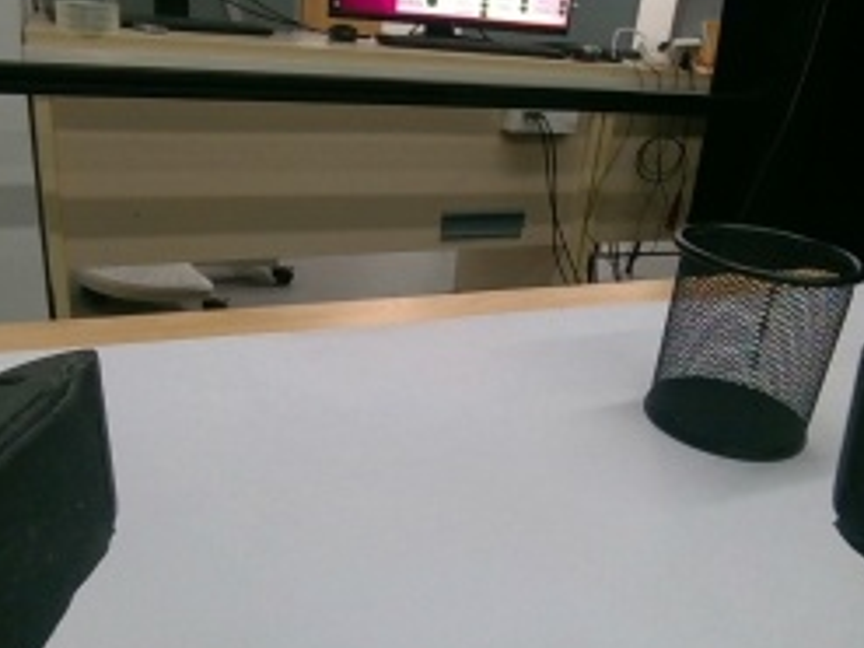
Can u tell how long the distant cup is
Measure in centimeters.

12.8 centimetres

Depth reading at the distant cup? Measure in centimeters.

35.3 centimetres

